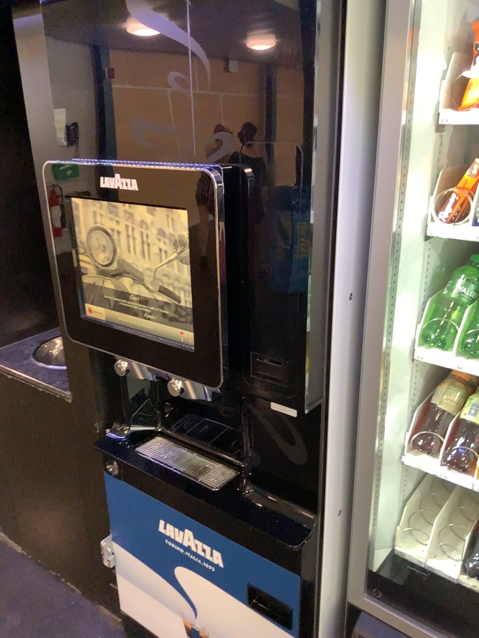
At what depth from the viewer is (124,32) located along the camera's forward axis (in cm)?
94

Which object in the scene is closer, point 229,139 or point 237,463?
point 229,139

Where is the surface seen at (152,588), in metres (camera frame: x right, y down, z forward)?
(-0.24, 0.77, 1.49)

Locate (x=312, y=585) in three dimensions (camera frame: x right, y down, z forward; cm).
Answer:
(17, 64, 124)

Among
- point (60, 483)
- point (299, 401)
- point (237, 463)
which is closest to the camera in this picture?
point (299, 401)

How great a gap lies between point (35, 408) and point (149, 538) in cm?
57

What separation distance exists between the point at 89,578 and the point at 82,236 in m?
1.29

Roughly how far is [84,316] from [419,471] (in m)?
0.90

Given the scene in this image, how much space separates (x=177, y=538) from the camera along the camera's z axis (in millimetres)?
1353

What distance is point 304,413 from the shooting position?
106cm

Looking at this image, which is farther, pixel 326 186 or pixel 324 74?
pixel 326 186

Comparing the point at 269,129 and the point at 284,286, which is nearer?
the point at 269,129

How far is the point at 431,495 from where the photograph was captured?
1478 millimetres

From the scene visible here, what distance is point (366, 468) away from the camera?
1.13 metres

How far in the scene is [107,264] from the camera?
45.4 inches

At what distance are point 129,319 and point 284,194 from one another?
0.47 meters

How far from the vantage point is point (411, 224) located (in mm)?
1064

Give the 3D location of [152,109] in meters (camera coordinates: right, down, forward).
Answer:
(-0.16, -0.37, 0.96)

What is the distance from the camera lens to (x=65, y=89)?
114 centimetres

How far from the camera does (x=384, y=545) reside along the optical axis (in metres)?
1.35

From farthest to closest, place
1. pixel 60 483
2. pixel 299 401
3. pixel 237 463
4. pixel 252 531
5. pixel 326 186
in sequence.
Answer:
pixel 60 483 > pixel 237 463 > pixel 252 531 > pixel 299 401 > pixel 326 186

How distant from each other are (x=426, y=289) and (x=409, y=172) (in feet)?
0.96

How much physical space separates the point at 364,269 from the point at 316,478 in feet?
1.46
